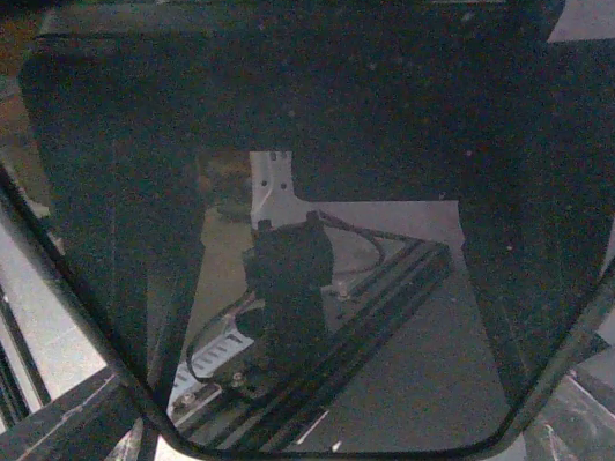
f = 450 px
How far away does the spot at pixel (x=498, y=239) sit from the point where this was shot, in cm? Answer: around 6.4 cm
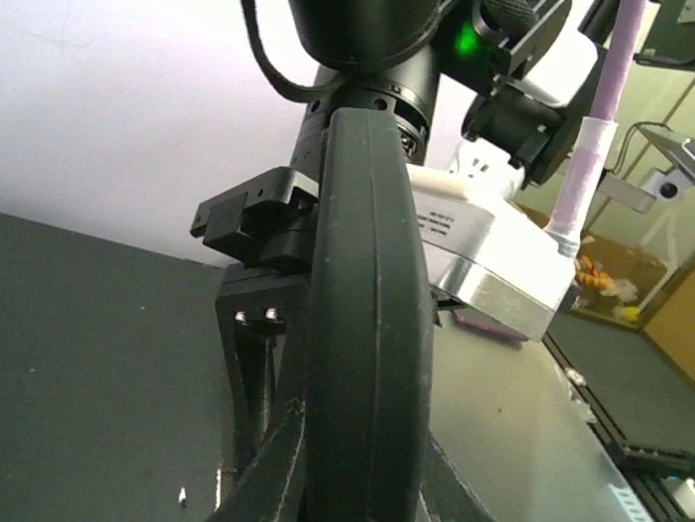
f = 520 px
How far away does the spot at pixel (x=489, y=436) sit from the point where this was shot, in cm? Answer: around 64.0 cm
